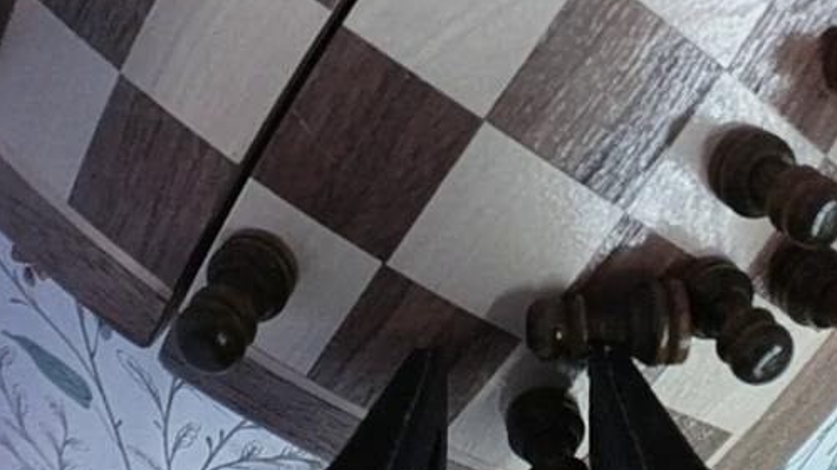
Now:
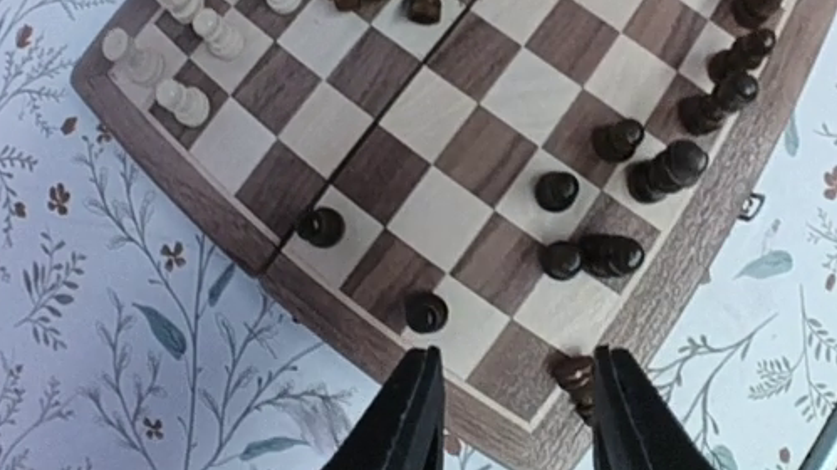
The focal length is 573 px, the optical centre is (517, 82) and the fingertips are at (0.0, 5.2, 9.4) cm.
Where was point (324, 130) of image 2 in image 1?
[216, 46]
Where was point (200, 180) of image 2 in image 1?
[7, 172]
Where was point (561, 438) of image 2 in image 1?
out of view
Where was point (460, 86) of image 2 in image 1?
out of view
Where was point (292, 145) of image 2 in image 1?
[152, 87]
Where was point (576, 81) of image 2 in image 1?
out of view
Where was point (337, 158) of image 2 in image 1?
[255, 114]
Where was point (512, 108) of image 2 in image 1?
out of view
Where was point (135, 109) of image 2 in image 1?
out of view
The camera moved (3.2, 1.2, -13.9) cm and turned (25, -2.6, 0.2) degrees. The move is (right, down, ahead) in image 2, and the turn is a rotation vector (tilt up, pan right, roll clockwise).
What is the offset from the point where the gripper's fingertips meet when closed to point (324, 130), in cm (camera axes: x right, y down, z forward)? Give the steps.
Same point in image 1: (216, 46)
Lens distortion: large, but it mostly cancels out here
Without the rotation = (216, 46) rotated by (-25, 2.6, -0.2) degrees = (229, 306)
Parallax in y = 306 - 130 = 176 px
Pixels from centre = 306 - 82 = 224 px
Depth = (focal length * move down - pixels from centre * move ahead) / parallax = (573 * 1.2 - 224 * (-13.9)) / 176 = (687.6 - (-3113.6)) / 176 = 3801.2 / 176 = 21.6 cm
Right of the camera ~ -7.6 cm
Down from the camera ~ 1.9 cm
Offset = (right, down, depth) - fingertips = (-7.6, 1.9, 21.6) - (0.0, 5.2, 9.4) = (-7.6, -3.3, 12.2) cm
Between the fingers? no
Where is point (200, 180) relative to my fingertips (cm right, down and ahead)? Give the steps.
Same point in image 1: (7, 172)
Lens distortion: large, but it mostly cancels out here
Without the rotation = (7, 172) rotated by (-25, 2.6, -0.2) degrees = (-35, 458)
Parallax in y = 458 - 180 = 278 px
Pixels from centre = 458 - 82 = 376 px
Depth = (focal length * move down - pixels from centre * move ahead) / parallax = (573 * 1.2 - 376 * (-13.9)) / 278 = (687.6 - (-5226.4)) / 278 = 5914 / 278 = 21.3 cm
Right of the camera ~ -13.3 cm
Down from the camera ~ 4.1 cm
Offset = (right, down, depth) - fingertips = (-13.3, 4.1, 21.3) - (0.0, 5.2, 9.4) = (-13.3, -1.1, 11.9) cm
Between the fingers? no
